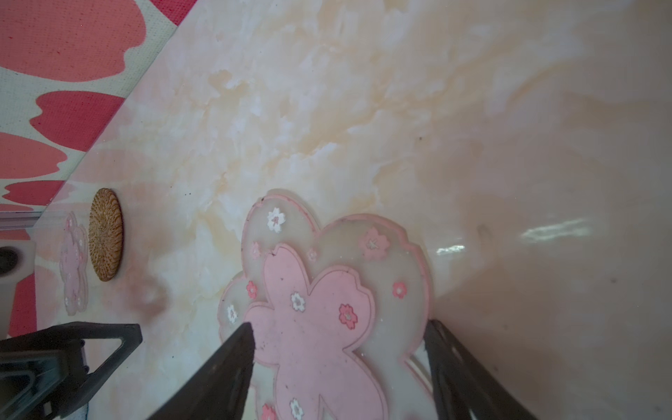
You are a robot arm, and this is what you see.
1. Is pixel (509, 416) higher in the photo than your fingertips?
No
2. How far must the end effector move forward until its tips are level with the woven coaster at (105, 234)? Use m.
About 0.181 m
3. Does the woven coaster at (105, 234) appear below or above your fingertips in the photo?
Above
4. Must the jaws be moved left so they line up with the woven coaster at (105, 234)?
Yes
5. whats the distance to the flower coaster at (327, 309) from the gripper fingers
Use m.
About 0.031 m
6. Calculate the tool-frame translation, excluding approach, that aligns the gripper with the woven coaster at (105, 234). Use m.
0.284 m to the left, then 0.077 m down
